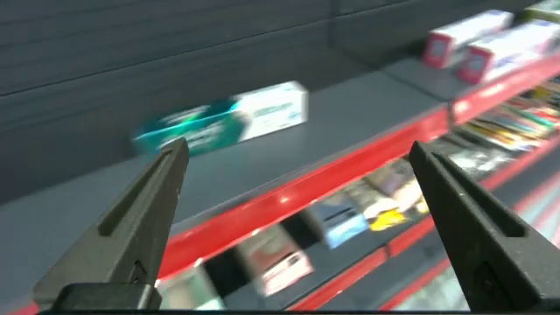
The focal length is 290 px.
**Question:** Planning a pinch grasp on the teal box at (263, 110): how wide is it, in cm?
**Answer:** 6.0 cm, roughly.

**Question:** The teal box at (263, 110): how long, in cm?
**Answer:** About 22.4 cm, I think.

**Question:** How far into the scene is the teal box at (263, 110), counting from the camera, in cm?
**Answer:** The depth is 38.6 cm.

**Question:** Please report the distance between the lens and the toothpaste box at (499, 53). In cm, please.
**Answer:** Roughly 45.2 cm from the viewpoint.

